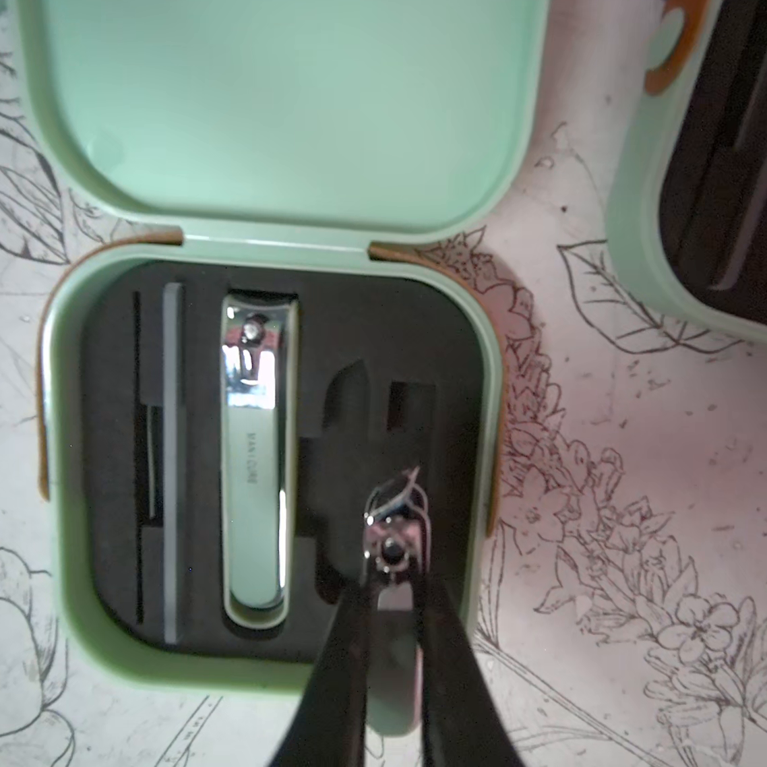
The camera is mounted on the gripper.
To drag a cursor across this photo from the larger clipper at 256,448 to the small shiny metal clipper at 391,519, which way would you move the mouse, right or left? Right
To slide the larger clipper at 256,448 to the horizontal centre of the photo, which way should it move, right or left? Right
